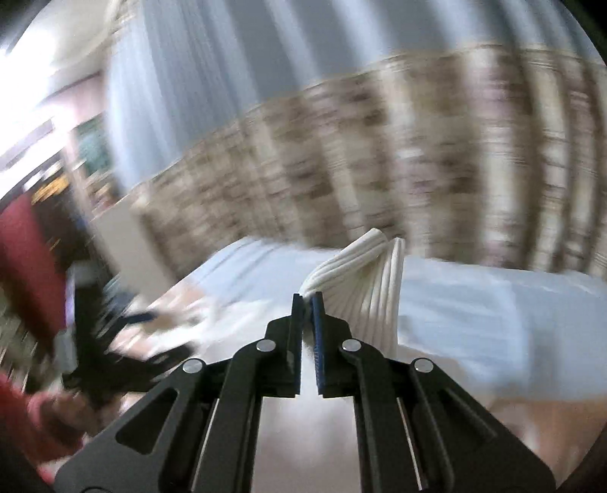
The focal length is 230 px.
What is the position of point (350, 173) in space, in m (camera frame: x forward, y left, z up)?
(0.602, -0.125, 0.183)

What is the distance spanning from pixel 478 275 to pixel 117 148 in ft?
7.88

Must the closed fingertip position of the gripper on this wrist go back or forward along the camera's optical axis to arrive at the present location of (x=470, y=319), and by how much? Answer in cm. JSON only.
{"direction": "forward", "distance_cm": 12.4}

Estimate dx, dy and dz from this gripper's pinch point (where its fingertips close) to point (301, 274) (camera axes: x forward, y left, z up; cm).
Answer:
(36.3, 0.8, -3.2)

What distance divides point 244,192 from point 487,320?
84.7 cm

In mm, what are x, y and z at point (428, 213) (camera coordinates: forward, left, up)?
(468, -277, 65)

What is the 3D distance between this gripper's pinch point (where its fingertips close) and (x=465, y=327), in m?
0.26

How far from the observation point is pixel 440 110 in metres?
0.37

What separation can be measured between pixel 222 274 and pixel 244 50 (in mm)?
663

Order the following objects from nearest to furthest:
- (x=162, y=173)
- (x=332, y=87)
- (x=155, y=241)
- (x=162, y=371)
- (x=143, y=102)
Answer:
(x=162, y=371)
(x=332, y=87)
(x=143, y=102)
(x=162, y=173)
(x=155, y=241)

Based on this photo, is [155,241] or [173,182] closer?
[173,182]

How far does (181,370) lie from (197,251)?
1.75m

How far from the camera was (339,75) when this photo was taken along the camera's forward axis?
47.3cm

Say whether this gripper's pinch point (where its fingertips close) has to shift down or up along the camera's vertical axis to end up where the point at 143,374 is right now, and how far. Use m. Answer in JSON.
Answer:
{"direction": "down", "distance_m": 0.085}

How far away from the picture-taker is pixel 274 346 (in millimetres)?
80

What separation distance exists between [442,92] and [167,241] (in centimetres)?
188.6

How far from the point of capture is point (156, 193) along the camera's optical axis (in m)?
1.42

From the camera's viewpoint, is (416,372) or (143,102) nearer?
(416,372)

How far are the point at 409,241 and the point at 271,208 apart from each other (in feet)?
1.64

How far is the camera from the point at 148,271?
1.50 meters

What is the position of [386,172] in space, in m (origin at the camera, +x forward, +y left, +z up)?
(0.599, -0.227, 0.192)

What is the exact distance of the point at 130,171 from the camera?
1467 mm

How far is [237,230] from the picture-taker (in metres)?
1.07

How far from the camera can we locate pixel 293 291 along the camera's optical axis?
0.45 metres

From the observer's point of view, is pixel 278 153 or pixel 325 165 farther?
pixel 325 165

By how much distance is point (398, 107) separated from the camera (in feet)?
1.27

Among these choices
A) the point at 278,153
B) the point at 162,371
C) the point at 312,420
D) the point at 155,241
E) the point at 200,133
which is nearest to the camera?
the point at 162,371
